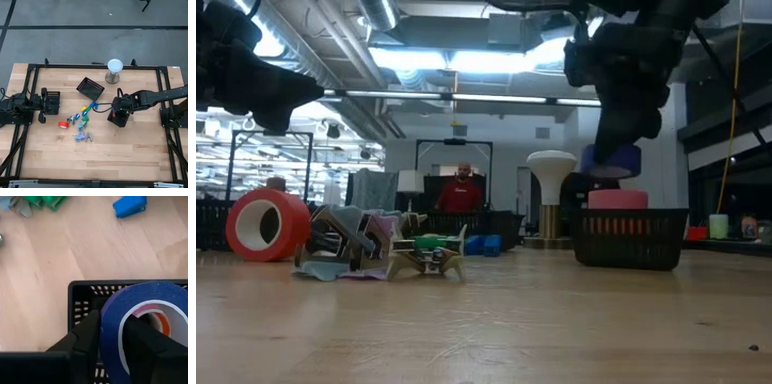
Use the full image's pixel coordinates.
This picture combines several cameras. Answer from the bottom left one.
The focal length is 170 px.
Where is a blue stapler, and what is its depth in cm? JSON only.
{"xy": [130, 206], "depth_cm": 19.6}
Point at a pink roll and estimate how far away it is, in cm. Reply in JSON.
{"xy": [143, 312], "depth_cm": 9.4}
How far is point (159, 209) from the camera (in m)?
0.211
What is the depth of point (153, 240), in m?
0.209
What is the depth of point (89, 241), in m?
0.218
